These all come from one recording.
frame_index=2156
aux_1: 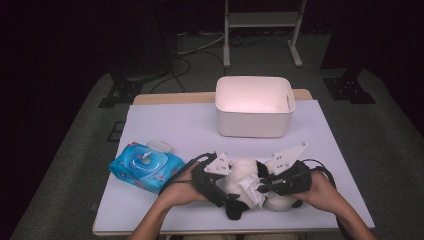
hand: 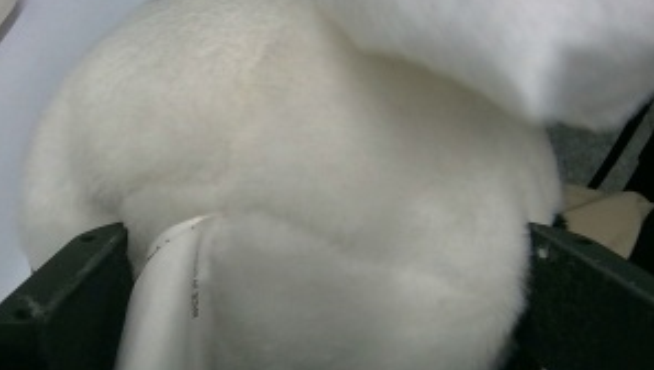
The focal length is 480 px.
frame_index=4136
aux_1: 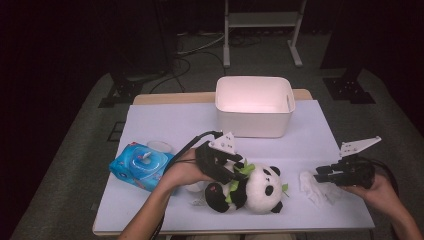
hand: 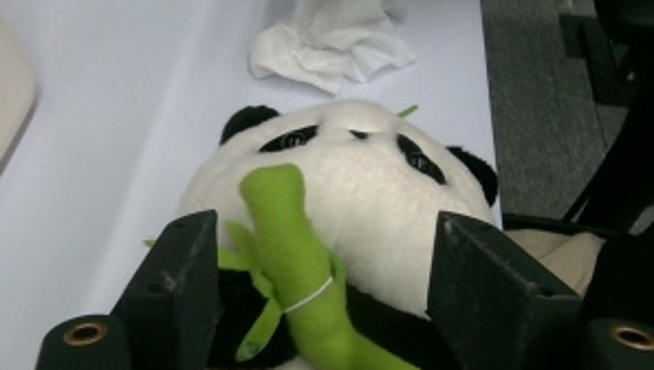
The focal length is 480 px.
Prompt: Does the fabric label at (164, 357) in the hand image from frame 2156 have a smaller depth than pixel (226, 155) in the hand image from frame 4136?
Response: Yes

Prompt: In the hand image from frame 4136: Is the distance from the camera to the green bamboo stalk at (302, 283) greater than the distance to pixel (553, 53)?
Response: No

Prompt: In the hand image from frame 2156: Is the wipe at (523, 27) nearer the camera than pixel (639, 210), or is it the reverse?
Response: The wipe at (523, 27)

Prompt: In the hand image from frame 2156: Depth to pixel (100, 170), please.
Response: Approx. 8.5cm

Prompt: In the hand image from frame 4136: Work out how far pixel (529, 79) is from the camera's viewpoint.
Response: Approx. 133.6cm

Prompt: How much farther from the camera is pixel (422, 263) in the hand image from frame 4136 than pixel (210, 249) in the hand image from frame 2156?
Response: 7.7cm

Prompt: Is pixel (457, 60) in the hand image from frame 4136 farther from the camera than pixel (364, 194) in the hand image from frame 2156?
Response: Yes

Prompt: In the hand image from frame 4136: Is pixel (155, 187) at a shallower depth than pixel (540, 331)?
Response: No

